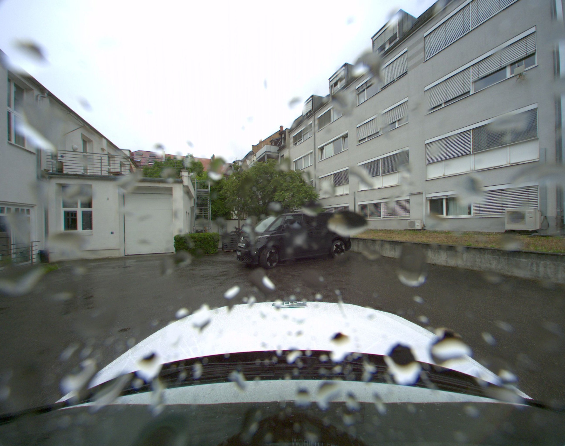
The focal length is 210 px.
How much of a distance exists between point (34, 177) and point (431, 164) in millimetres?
19558

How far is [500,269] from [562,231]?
551cm

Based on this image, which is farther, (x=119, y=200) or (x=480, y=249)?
(x=119, y=200)

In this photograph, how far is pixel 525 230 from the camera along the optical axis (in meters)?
8.76

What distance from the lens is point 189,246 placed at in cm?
1000

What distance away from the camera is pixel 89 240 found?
1027cm

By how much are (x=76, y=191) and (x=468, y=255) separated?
16.6 m

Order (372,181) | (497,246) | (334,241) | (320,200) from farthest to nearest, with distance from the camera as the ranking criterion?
1. (320,200)
2. (372,181)
3. (334,241)
4. (497,246)

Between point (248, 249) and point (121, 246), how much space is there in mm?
8296

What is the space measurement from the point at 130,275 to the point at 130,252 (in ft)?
3.91

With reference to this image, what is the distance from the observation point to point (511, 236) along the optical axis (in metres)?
8.09

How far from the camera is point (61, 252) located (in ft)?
32.5

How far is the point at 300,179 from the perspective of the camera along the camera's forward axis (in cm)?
2090

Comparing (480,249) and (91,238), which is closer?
(480,249)

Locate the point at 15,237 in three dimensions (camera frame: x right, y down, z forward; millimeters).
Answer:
(-10662, 592, 8330)

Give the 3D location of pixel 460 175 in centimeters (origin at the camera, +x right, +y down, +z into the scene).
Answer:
(884, -234, 1076)

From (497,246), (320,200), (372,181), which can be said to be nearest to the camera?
(497,246)

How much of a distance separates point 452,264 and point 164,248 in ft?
43.5

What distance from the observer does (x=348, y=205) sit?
17.9 metres

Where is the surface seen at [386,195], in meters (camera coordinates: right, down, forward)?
(6.90, -1.79, 14.63)

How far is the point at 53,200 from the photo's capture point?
985 cm

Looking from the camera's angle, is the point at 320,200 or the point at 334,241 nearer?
the point at 334,241

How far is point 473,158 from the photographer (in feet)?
34.1
